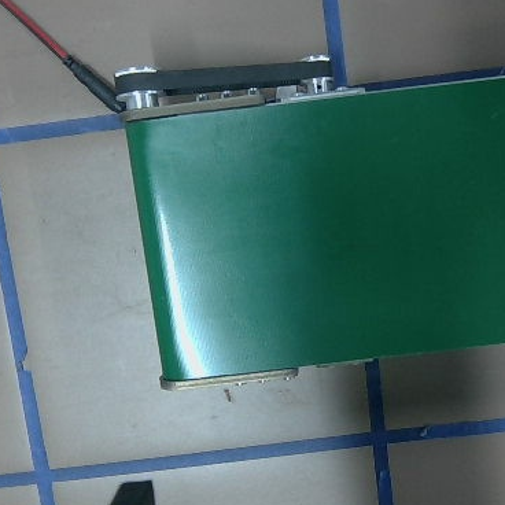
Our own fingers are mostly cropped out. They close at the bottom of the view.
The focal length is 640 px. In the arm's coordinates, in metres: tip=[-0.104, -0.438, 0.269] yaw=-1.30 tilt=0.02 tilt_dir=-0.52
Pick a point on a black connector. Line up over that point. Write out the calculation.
Black connector: at (85, 74)
Where the gripper would land: (315, 327)
Gap right in the image ≈ -0.143 m
Gap up in the image ≈ 0.156 m
Image right, in the arm's axes = (cos(yaw), sin(yaw)) = (cos(-1.30), sin(-1.30)) = (0.267, -0.964)
Image up, in the arm's axes = (-sin(yaw), cos(yaw)) = (0.964, 0.267)
Move = gap right × image right + gap up × image up = -0.143 × (0.267, -0.964) + 0.156 × (0.964, 0.267) = (0.112, 0.180) m
New position = tip + move = (-0.104, -0.438) + (0.112, 0.180) = (0.008, -0.258) m
Length of the move = √(0.112² + 0.180²) = 0.212 m
Lined up before moving (within 0.02 m)? 0.212 ≥ 0.02, so no
